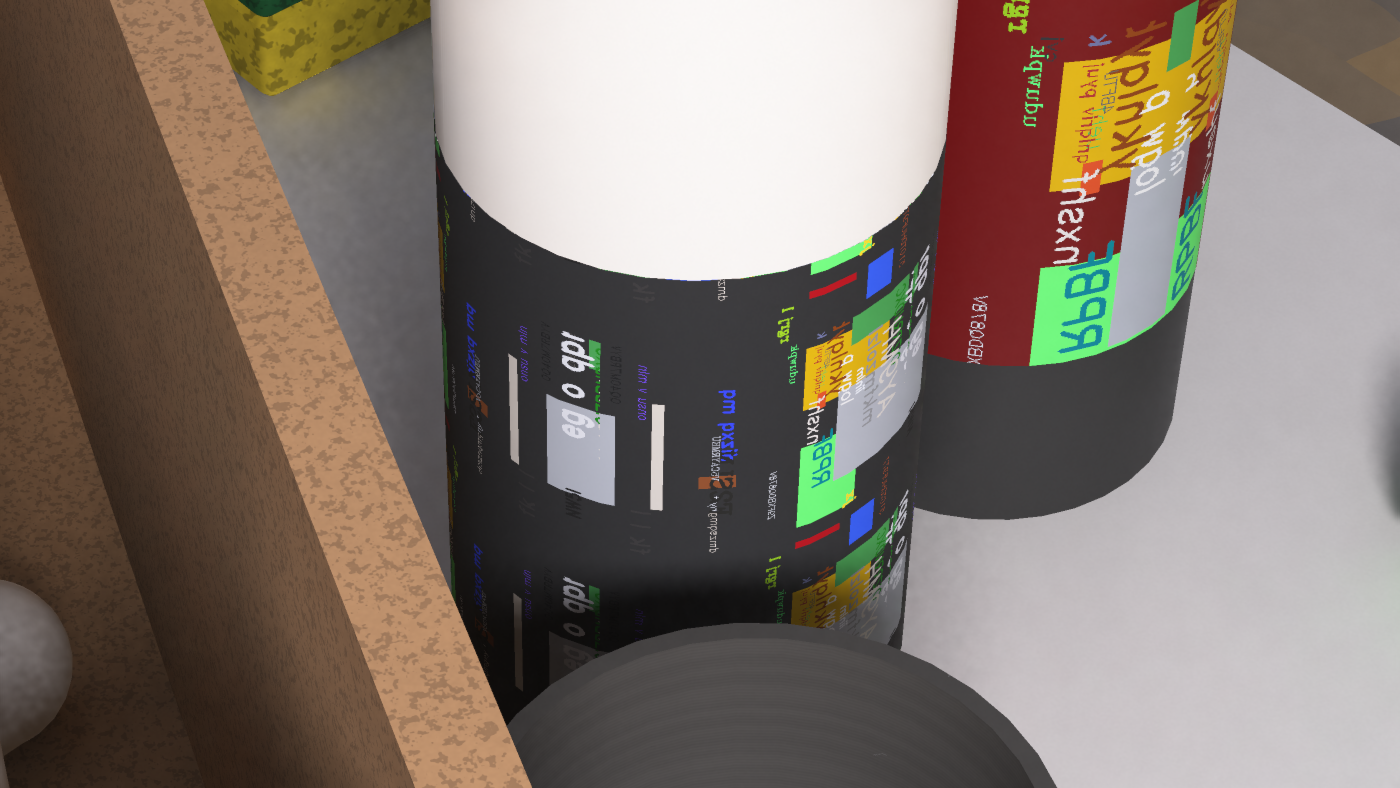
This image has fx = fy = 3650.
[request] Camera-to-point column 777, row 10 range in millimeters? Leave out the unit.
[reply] 487
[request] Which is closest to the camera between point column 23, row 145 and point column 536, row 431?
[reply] point column 536, row 431
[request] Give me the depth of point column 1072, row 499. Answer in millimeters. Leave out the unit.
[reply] 691
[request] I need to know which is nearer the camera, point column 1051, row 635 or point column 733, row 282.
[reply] point column 733, row 282
